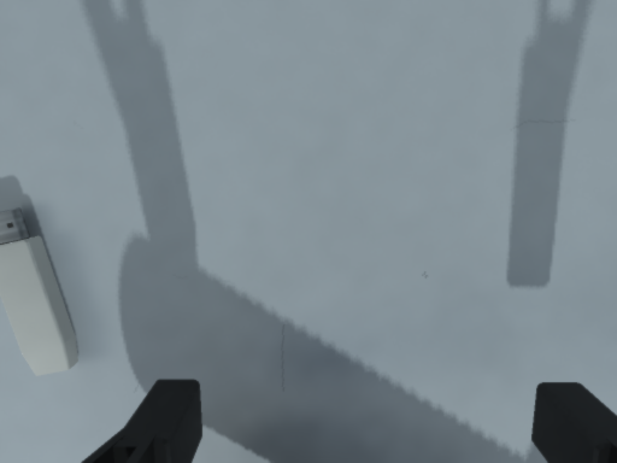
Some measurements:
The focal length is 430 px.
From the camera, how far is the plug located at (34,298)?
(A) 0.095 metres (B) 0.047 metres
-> A
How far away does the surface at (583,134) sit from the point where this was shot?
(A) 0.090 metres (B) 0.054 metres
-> A
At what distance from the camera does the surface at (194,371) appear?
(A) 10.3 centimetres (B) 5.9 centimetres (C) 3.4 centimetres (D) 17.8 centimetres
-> A
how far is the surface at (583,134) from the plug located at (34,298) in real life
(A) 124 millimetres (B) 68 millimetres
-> A
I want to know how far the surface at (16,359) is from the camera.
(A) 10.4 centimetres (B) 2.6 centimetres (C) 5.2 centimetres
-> A
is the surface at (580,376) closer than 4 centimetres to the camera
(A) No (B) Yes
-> A
